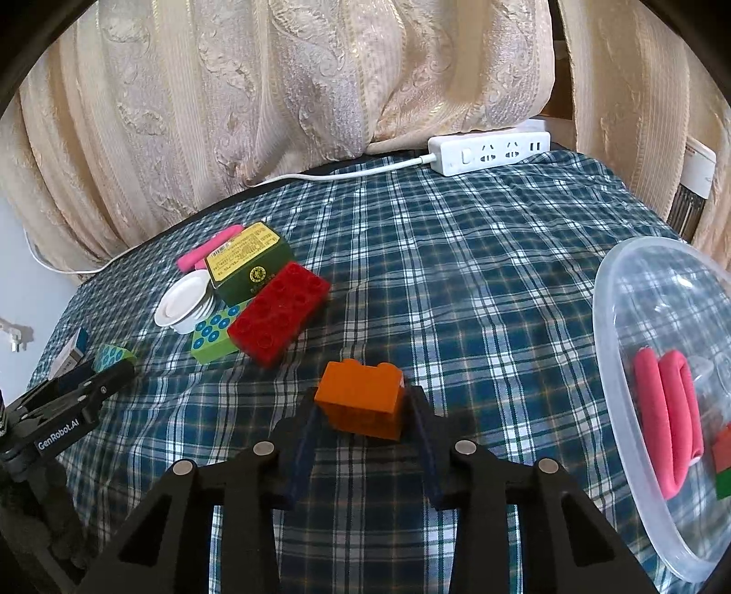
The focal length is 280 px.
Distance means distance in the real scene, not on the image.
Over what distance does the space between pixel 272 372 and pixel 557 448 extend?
15.4 centimetres

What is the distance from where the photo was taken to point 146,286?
0.29m

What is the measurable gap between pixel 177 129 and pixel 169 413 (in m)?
0.43

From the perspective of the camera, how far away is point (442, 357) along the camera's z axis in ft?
0.46

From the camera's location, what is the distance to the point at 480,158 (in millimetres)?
272

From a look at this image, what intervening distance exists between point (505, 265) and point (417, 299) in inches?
2.64

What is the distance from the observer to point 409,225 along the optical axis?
0.23 m

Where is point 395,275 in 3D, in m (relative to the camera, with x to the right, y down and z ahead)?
(0.019, -0.031, 0.188)

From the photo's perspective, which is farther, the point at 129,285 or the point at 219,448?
the point at 129,285

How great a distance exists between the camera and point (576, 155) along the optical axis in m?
0.25

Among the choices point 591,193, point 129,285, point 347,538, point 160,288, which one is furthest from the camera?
point 129,285

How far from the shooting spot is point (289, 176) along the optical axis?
374mm

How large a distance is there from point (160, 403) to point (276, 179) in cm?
36.8

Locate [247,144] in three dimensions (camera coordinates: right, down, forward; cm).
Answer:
(-18.0, -26.5, 33.2)

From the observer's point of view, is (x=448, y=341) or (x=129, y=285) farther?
(x=129, y=285)

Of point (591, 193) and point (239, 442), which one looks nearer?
point (239, 442)

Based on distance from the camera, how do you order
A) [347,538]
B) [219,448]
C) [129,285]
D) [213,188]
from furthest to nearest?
[213,188] > [129,285] > [219,448] > [347,538]

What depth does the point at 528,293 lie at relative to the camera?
0.496 ft

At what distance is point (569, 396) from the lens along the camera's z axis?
0.352 ft

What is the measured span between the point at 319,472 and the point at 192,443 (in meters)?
0.09

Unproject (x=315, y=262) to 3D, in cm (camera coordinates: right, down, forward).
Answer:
(-4.2, -4.7, 22.1)

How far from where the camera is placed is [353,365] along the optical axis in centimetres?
11.1

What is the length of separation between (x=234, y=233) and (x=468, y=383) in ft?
0.89
